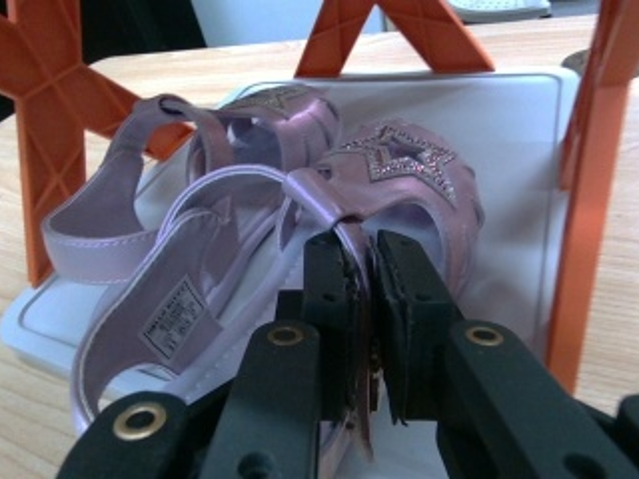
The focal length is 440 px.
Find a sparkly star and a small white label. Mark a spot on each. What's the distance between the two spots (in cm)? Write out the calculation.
Sparkly star: pixel (402, 154), depth ≈ 14.9 cm
Small white label: pixel (166, 332), depth ≈ 14.3 cm
Gap across the image ≈ 9.9 cm
Depth gap = 14.9 - 14.3 = 0.6 cm
Distance = √(gap across the image² + depth gap²) = √(9.9² + 0.6²) = 9.9 cm
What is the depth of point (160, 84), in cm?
42.3
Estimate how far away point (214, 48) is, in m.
0.469
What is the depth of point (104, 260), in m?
0.122
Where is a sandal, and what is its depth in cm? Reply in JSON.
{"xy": [272, 128], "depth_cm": 20.4}
